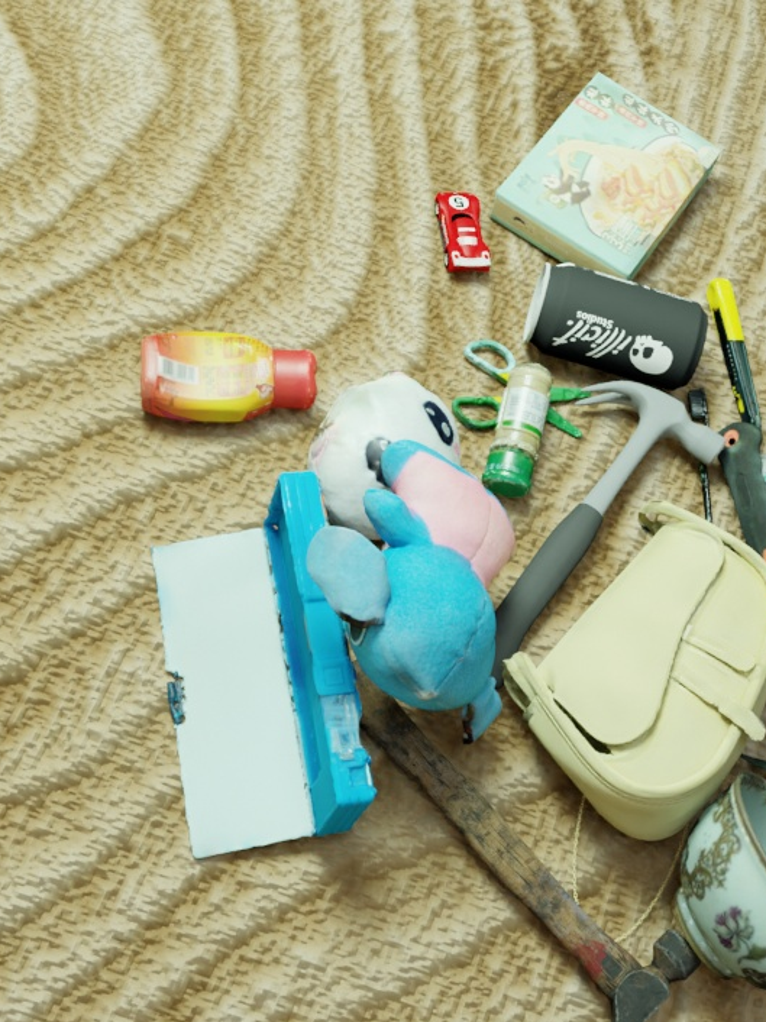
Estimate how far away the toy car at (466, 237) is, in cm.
118.1
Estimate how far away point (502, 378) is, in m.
1.131
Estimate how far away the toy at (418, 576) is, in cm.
92.9
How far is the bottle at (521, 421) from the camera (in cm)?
109.2
